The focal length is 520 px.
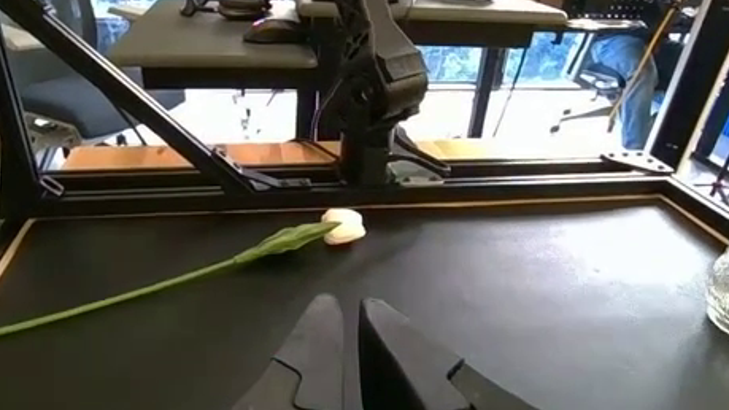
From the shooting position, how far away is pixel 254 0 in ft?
3.663

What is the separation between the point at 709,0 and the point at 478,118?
98.5 cm

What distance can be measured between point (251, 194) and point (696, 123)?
2335 mm

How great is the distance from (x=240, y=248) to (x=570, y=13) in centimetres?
209.1

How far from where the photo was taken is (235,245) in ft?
1.584

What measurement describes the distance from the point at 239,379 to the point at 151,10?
1069 millimetres

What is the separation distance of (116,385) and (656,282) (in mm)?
465

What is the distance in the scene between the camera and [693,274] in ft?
1.672

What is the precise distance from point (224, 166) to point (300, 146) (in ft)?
0.557

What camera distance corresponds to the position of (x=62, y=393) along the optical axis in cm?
31.5

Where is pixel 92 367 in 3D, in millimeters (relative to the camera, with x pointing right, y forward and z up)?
(-188, 336, -112)

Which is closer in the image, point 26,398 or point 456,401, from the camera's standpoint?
point 456,401

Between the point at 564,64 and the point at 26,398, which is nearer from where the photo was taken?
the point at 26,398

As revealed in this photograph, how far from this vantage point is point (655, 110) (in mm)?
2431

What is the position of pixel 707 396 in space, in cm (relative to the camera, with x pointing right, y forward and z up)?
(23.7, 37.2, -13.3)

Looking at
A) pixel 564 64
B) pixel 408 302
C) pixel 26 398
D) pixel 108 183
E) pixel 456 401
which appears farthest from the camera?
pixel 564 64

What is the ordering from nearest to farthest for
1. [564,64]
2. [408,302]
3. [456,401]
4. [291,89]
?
[456,401] < [408,302] < [291,89] < [564,64]

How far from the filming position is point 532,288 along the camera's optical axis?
46.4 cm

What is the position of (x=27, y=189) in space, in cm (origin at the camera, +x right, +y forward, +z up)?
(-33.2, 48.3, 1.5)

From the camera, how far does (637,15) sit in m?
2.248

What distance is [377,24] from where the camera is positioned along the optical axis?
50.0 cm

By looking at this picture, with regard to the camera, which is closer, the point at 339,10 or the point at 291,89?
the point at 339,10

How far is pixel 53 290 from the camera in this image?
40.4cm
